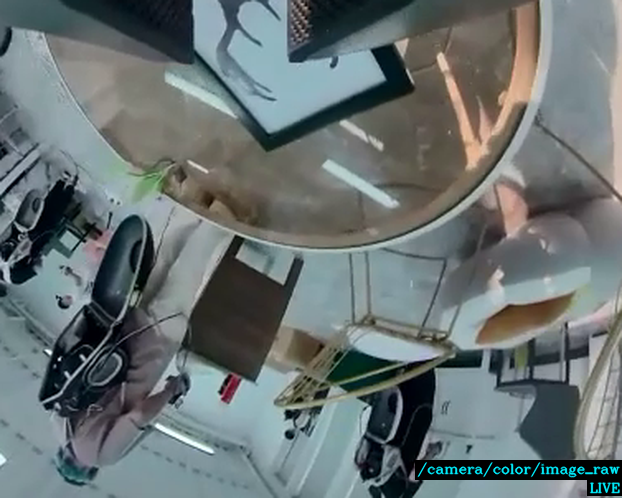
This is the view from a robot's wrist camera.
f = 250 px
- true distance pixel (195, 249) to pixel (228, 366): 61.2 centimeters.
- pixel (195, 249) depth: 104.5 centimeters.
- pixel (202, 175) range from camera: 40.9 centimeters.
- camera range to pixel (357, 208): 36.0 centimeters.
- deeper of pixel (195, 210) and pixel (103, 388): Pixel (103, 388).
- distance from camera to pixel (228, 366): 118.3 centimeters.
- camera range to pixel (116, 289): 83.9 centimeters.
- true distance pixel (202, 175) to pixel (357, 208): 27.8 centimeters.
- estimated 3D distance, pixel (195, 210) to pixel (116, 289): 73.7 centimeters.
